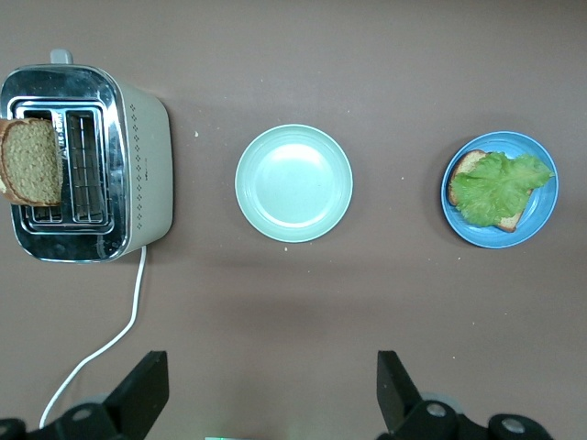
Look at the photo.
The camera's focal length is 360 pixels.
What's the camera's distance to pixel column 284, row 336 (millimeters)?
665 mm
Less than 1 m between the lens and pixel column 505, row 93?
yes
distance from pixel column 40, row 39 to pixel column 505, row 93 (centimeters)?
79.1 cm
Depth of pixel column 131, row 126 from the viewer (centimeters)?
46.1 cm
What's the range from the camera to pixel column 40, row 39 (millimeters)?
594 mm
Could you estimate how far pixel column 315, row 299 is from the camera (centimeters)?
65.4 cm
